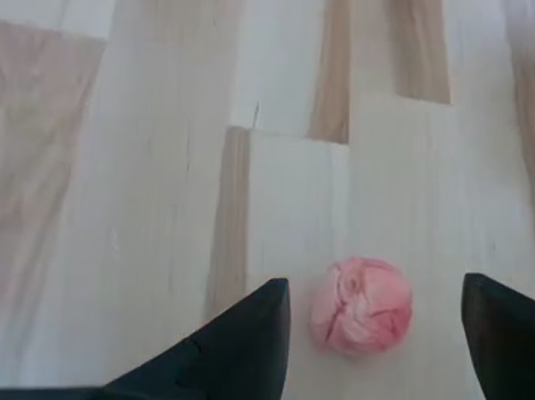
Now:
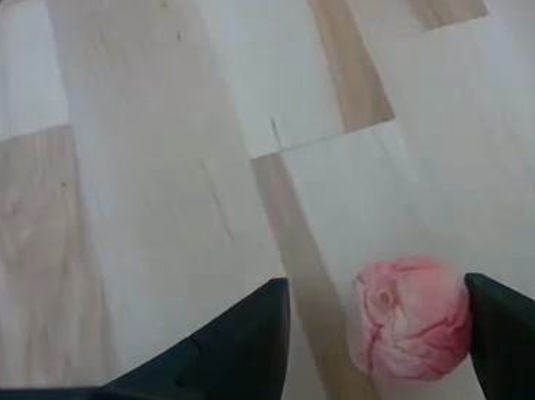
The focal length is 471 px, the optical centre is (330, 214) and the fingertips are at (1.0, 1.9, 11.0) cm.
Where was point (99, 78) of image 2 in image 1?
[143, 19]
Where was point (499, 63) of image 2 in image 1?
[442, 141]
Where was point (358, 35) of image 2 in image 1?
[348, 74]
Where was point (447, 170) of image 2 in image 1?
[370, 199]
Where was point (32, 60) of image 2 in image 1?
out of view
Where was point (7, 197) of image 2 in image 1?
[31, 70]
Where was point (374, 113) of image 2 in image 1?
[335, 134]
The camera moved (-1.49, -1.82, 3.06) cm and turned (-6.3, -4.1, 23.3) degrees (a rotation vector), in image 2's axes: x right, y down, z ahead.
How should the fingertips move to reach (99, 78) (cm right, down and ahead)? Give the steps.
Same point in image 1: (143, 19)
Lens distortion: small
Corrected for the turn = (143, 19) rotated by (6.3, 4.1, -23.3) degrees = (101, 50)
Disparity in y = 50 − 78 = -28 px
Pixels from centre = 50 − 214 = -164 px
Depth = (focal length × move down − pixels from centre × move ahead) / disparity = (471 × (-1.82) − (-164) × 3.06) / (-28) = (-857.22 − (-501.84)) / (-28) = -355.38 / (-28) = 12.7 cm
Right of the camera = (x − centre x) × depth / focal length = (99 − 330) × 12.7 / 471 = -6.2 cm
Down from the camera = (y − centre y) × depth / focal length = (78 − 214) × 12.7 / 471 = -3.7 cm
Offset = (right, down, depth) − fingertips = (-6.2, -3.7, 12.7) − (1.0, 1.9, 11.0) = (-7.2, -5.6, 1.7) cm
Between the fingers? no
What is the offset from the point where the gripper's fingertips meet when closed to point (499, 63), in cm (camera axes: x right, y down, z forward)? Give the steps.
Same point in image 1: (442, 141)
Lens distortion: small
Corrected for the turn = (442, 141) rotated by (6.3, 4.1, -23.3) degrees = (430, 39)
Disparity in x = 430 − 499 = -69 px
Pixels from centre = 430 − 330 = 100 px
Depth = (focal length × move right − pixels from centre × move ahead) / disparity = (471 × (-1.49) − 100 × 3.06) / (-69) = (-701.79 − 306) / (-69) = -1007.79 / (-69) = 14.6 cm
Right of the camera = (x − centre x) × depth / focal length = (499 − 330) × 14.6 / 471 = 5.2 cm
Down from the camera = (y − centre y) × depth / focal length = (63 − 214) × 14.6 / 471 = -4.7 cm
Offset = (right, down, depth) − fingertips = (5.2, -4.7, 14.6) − (1.0, 1.9, 11.0) = (4.2, -6.6, 3.6) cm
Between the fingers? no
